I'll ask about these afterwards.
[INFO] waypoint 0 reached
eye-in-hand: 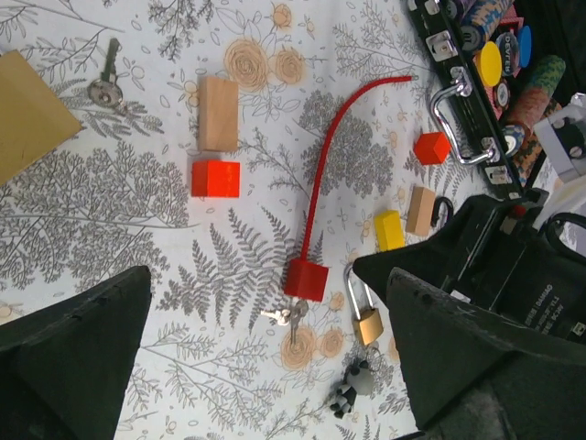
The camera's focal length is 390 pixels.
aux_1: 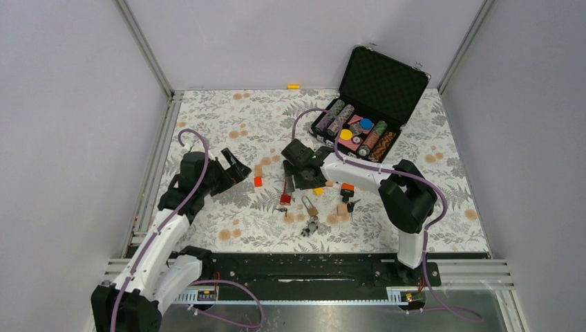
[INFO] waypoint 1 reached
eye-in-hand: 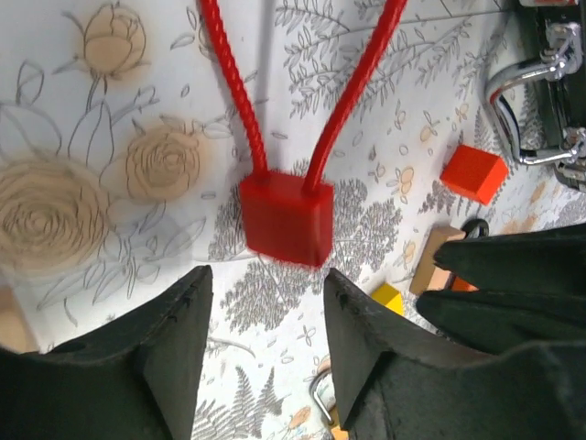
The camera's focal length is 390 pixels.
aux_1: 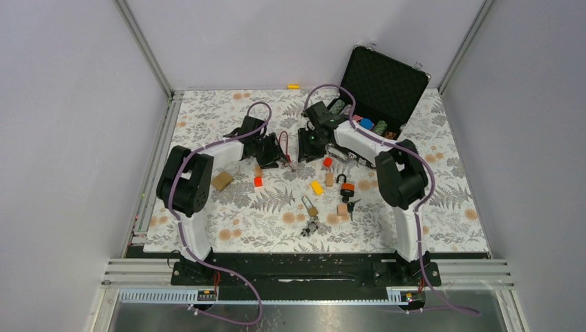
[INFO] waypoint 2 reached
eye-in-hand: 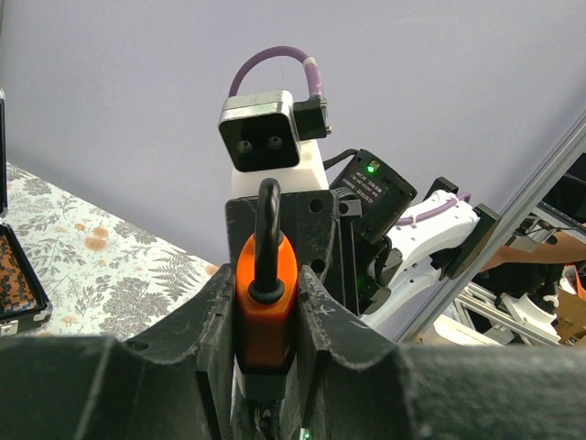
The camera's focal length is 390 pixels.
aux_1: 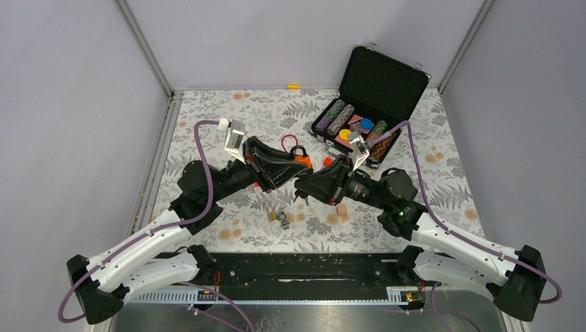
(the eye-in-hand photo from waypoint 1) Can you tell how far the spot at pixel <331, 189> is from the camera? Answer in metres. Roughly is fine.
0.14 m
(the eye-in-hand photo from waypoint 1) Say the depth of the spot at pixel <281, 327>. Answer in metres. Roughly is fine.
0.21 m
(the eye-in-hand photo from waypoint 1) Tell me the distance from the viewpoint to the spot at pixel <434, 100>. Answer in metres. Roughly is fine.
0.21 m
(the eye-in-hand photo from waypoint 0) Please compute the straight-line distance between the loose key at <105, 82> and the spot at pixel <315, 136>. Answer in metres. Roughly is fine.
0.17 m
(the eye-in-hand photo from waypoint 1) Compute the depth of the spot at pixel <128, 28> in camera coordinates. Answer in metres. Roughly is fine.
0.11 m
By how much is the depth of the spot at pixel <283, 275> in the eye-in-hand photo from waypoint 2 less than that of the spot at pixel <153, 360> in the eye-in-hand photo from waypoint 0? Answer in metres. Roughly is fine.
0.14 m
